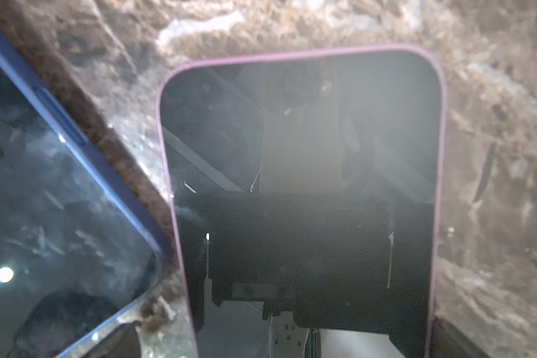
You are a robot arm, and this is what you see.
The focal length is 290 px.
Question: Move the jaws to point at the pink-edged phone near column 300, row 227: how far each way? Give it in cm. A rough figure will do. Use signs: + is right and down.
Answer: [+1, -4]

